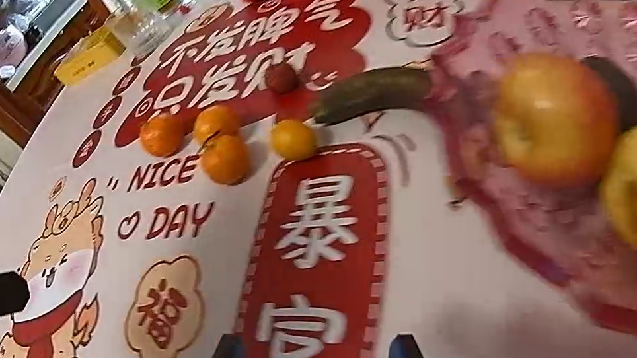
Which is horizontally closer to the image's right edge, the yellow fruit seen at (291, 137) or the apple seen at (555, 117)? the apple
Would pushing the yellow fruit seen at (291, 137) toward the apple send it rightward in this image? yes
